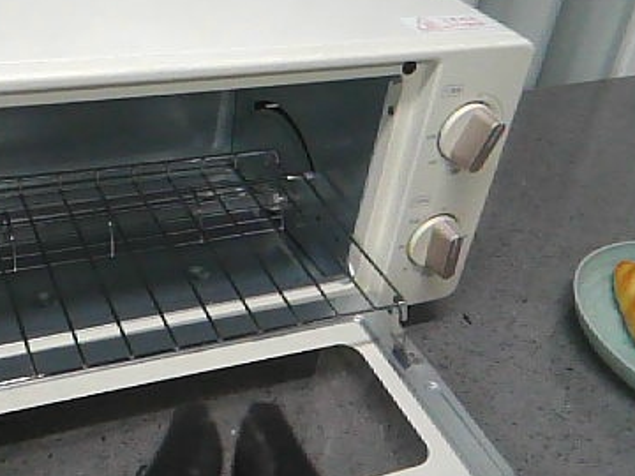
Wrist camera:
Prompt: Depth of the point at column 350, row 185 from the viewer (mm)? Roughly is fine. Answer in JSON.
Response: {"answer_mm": 535}

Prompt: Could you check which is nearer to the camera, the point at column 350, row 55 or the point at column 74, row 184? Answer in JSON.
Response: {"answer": "point at column 350, row 55"}

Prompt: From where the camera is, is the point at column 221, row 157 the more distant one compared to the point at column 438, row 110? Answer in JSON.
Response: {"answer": true}

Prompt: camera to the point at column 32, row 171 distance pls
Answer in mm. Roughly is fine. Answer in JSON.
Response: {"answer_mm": 557}

